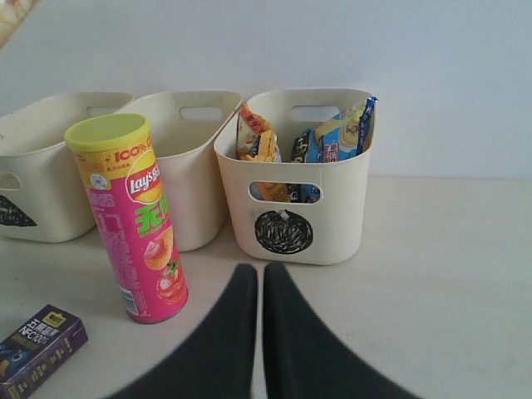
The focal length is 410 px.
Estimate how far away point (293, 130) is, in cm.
64.6
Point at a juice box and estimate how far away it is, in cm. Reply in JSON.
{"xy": [37, 345], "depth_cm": 38.5}
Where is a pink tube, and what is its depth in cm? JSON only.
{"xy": [137, 224], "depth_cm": 37.5}
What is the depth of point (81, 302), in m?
0.470
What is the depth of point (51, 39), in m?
0.689
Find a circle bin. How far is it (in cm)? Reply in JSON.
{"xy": [332, 216], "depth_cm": 44.0}
